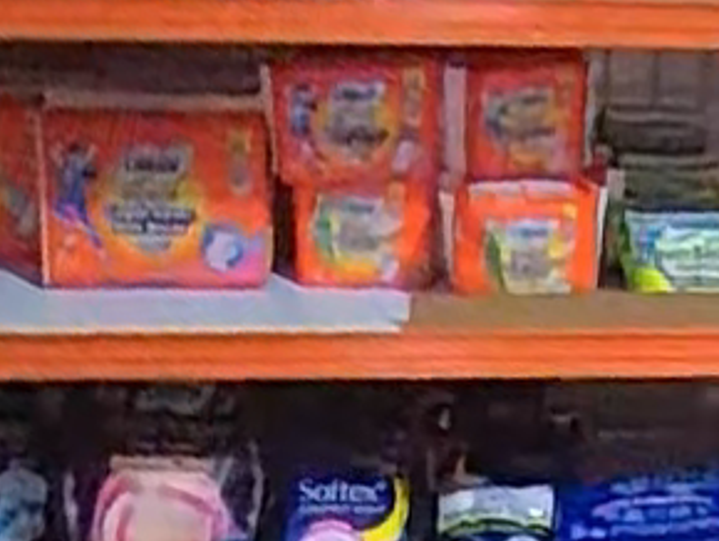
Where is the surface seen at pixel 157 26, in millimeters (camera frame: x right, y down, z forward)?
(-136, -166, 1037)

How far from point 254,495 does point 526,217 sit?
0.316 metres

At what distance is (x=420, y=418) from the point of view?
1.311 metres

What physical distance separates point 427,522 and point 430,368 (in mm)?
208

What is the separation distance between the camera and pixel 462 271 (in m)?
1.169

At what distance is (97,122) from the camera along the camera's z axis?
118.6 cm

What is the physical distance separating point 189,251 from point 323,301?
115mm

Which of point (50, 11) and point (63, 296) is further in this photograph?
point (63, 296)

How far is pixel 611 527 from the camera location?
4.135 ft

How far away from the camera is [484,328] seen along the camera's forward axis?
1110 mm

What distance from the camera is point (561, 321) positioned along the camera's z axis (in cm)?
110.4

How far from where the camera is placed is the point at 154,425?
4.051 feet

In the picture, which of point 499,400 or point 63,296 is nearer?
point 63,296

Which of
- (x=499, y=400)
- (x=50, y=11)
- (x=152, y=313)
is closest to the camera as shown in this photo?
(x=50, y=11)

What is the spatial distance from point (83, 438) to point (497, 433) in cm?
37.7

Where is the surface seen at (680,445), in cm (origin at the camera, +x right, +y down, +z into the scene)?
(35.4, 19.3, 161.6)

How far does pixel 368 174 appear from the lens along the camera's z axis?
3.896ft

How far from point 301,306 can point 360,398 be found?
0.101m

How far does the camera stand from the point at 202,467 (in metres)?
1.216

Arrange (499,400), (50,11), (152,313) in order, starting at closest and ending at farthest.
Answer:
(50,11) < (152,313) < (499,400)

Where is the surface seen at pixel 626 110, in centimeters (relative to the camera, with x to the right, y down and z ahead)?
(25.9, -15.6, 144.2)

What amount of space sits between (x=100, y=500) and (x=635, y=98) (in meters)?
0.615

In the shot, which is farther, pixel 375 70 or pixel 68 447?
pixel 68 447
